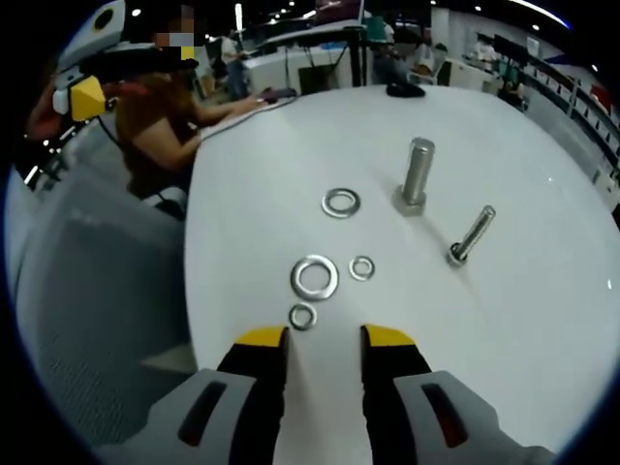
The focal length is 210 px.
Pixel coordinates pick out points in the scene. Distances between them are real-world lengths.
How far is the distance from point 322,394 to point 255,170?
242mm

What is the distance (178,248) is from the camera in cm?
22.3

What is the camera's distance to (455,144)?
23.5 cm

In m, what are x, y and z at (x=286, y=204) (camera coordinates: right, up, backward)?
(-0.030, 0.031, -0.196)

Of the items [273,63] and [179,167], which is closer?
[179,167]

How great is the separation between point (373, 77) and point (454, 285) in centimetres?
212.7

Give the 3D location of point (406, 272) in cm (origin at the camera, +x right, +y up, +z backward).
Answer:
(6.7, -2.7, -14.2)

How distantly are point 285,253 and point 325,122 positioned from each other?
24.0 centimetres

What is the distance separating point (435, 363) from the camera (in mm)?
100

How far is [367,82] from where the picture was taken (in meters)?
1.561

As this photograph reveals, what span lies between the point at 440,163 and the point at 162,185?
0.699 metres

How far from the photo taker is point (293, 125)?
0.303 m

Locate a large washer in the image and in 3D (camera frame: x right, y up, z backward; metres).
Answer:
(340,202), at (0.022, 0.031, -0.189)

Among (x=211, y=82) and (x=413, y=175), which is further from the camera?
(x=211, y=82)

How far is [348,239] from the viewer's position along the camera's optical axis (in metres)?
0.165

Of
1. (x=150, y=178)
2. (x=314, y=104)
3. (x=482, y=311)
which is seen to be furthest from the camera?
(x=150, y=178)

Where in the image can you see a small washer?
[362,267]

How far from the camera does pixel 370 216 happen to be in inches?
6.91

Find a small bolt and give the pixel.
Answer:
[471, 235]

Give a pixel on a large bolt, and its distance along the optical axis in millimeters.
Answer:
(417, 174), 141 millimeters

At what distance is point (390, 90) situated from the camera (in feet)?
1.160
